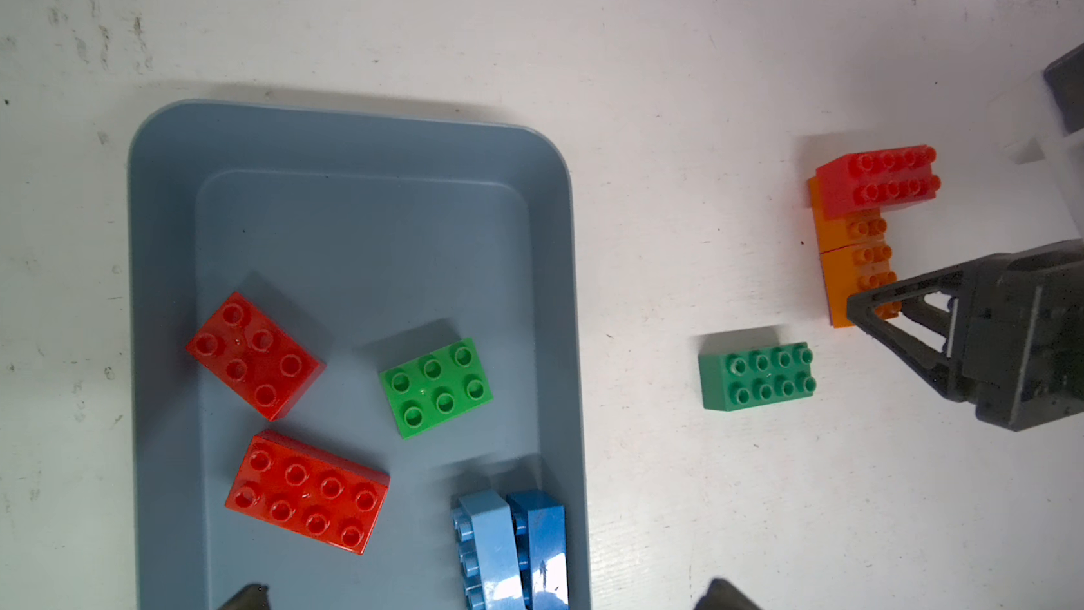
[request] The green brick at [437, 386] width, in centimeters? Reply in plain English.
[reply] Around 3.1 centimetres, I'd say.
